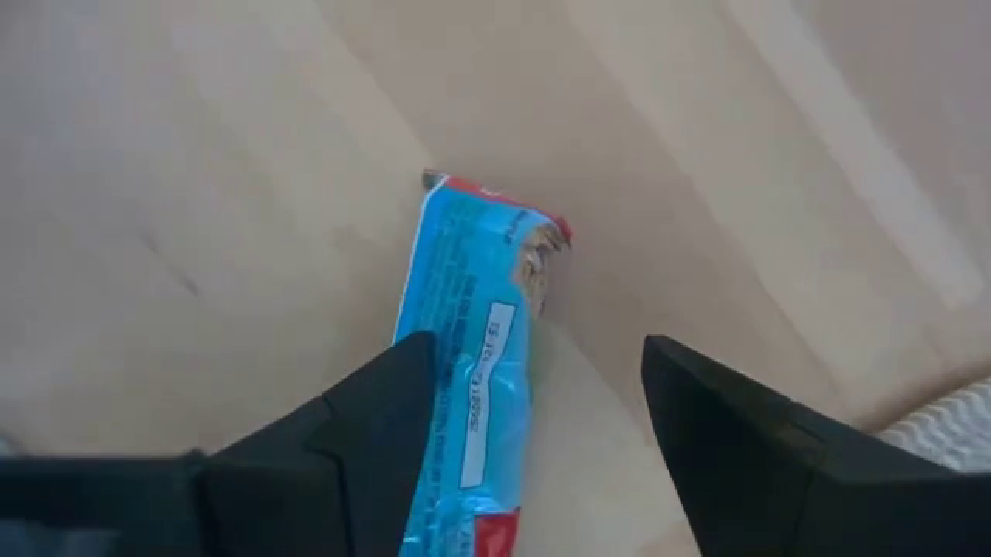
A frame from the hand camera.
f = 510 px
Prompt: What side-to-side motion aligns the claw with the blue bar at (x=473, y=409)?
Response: left 15 millimetres

